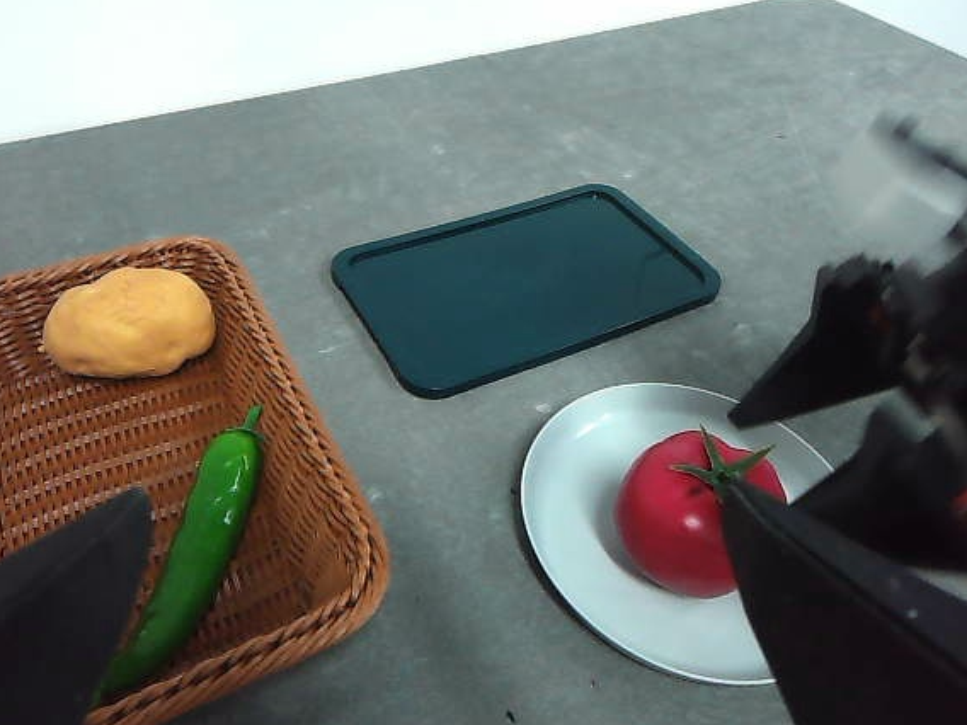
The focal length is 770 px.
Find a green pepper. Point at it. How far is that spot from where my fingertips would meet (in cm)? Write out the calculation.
Where the fingertips would meet: pixel (446, 506), depth ~ 12.3 cm
Green pepper: pixel (220, 497), depth ~ 38.5 cm
Ahead = object depth - fingertip depth = 38.5 - 12.3 = 26.2 cm
Right of the fingertips ~ -11.0 cm
Down from the fingertips ~ 5.8 cm
Distance = sqrt(ahead**2 + right**2 + down**2) = sqrt(26.2**2 + (-11.0)**2 + 5.8**2) = 29.0 cm
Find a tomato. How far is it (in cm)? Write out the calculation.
Location: (668, 506)
Edges: (653, 579), (729, 446)
Size in pixels = sqrt((729 - 653)**2 + (579 - 446)**2) = 153 px
True size ~ 7.6 cm
Depth = focal length * true size / size in pixels = 770 * 7.6 / 153 = 38.2 cm
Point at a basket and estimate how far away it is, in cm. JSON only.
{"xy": [5, 446], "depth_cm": 43.9}
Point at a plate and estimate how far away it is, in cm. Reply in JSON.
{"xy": [697, 639], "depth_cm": 38.3}
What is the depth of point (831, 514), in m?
0.32
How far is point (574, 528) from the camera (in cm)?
42.6
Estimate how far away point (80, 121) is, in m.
0.72
